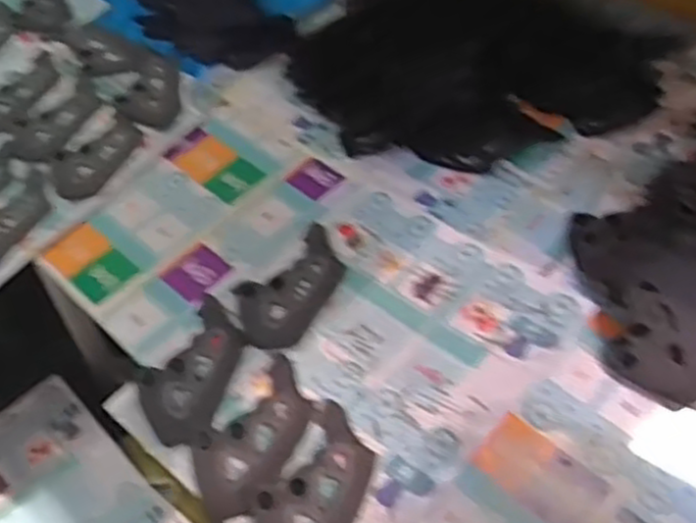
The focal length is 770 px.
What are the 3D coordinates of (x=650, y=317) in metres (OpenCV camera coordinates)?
(0.399, 0.076, 1.070)

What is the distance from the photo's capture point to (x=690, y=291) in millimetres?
1096

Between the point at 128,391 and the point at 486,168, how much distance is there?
0.684 meters

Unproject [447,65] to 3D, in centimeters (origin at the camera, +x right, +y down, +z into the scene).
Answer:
(16.0, -32.1, 129.7)

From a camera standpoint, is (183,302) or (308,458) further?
(183,302)

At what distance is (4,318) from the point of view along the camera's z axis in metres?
1.840

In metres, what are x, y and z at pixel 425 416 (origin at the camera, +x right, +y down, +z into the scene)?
(0.098, 0.199, 0.993)

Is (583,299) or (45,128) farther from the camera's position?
(45,128)

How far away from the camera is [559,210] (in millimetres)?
1256

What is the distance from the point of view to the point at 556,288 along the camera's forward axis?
1126mm

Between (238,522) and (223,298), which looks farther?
(223,298)

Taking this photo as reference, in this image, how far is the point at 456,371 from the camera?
102.0 centimetres

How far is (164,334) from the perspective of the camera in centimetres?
105.1

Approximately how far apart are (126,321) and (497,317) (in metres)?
0.519

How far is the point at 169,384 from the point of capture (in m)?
0.993

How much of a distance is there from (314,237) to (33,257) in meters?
0.432

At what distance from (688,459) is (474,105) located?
2.047 feet

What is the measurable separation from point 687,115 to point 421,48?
1.769ft

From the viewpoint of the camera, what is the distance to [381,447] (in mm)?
957

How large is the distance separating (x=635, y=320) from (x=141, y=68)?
93.6 cm

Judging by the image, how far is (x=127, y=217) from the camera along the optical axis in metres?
1.203

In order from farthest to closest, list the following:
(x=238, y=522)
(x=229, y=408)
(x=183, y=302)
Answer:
(x=183, y=302)
(x=229, y=408)
(x=238, y=522)

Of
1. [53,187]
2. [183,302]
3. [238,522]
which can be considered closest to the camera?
[238,522]
